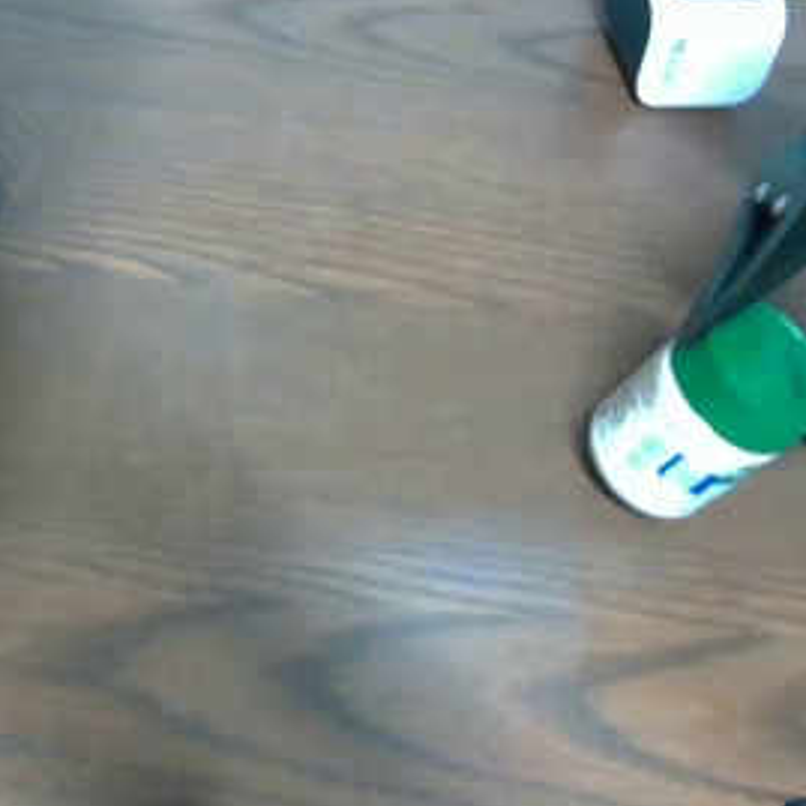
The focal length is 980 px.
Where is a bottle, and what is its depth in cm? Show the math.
Position in the image: (723, 400)
Edge pixels: (662, 347), (750, 473)
Size in pixels = sqrt((750 - 662)**2 + (473 - 347)**2) = 154 px
True size ~ 6.3 cm
Depth = focal length * true size / size in pixels = 980 * 6.3 / 154 = 40.1 cm
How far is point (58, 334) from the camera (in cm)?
48.5
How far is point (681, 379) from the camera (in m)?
0.397
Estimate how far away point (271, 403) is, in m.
0.476
